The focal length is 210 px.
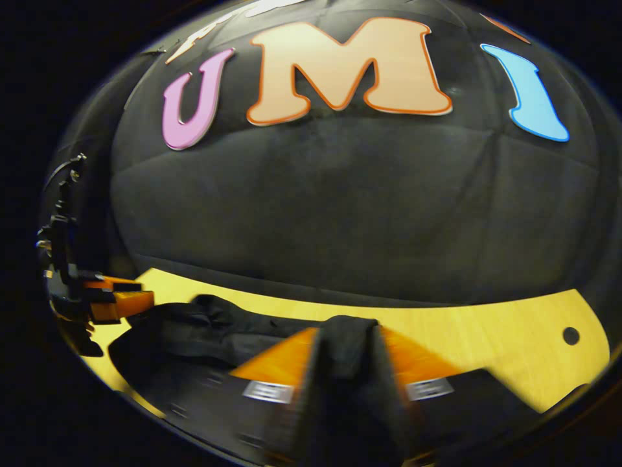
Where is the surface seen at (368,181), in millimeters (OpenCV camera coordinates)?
(106, -113, 386)

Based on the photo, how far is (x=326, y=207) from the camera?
0.43 metres

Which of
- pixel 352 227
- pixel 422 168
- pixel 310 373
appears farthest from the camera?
pixel 352 227

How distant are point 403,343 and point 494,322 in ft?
0.92

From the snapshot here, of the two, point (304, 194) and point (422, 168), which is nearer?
point (422, 168)

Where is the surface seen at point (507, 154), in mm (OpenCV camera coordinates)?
(362, -191, 252)

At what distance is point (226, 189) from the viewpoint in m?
0.43

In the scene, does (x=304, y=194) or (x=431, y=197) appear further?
(x=304, y=194)

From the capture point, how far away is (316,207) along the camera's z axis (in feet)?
1.42

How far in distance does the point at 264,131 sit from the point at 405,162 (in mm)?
285

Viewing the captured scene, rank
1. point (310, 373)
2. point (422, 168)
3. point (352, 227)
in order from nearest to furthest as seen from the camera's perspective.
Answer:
point (310, 373)
point (422, 168)
point (352, 227)

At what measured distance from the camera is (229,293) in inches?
15.23

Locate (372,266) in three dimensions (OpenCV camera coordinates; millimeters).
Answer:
(126, 77, 423)

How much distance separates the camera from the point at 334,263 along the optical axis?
450 mm

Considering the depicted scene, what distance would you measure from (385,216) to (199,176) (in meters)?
0.41

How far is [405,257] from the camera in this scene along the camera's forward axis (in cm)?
39.1

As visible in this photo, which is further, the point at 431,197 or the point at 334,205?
the point at 334,205

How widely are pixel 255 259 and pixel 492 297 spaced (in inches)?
22.66

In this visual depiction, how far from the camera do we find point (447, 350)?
186 millimetres

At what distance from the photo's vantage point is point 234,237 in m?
0.48

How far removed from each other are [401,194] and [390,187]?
0.03 meters

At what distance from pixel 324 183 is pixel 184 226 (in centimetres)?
36.0

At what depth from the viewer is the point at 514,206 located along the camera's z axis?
0.903ft
